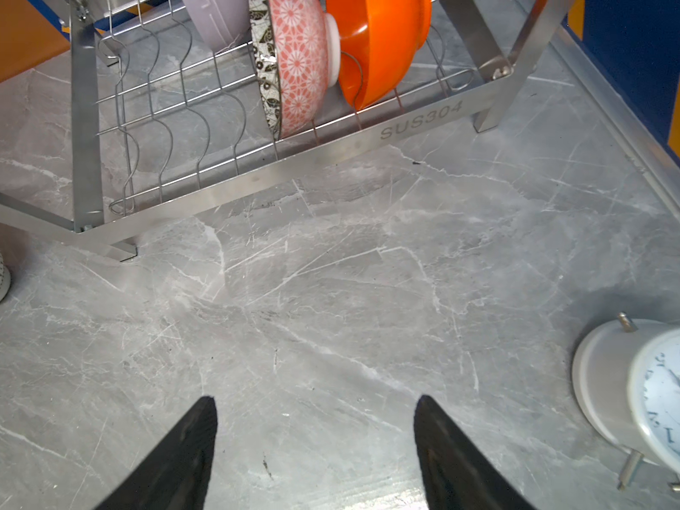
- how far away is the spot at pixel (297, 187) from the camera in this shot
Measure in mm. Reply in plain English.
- The distance from the camera to the spot at pixel (297, 187) is 287 mm.
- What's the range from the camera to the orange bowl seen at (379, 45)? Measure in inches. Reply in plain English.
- In this image, the depth of the orange bowl seen at (379, 45) is roughly 7.5 in.
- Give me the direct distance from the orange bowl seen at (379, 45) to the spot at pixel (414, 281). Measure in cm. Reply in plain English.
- distance from the orange bowl seen at (379, 45) to the spot at pixel (414, 281) is roughly 16.9 cm
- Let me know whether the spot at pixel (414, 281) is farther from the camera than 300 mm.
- no
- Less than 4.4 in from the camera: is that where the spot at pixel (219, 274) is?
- no
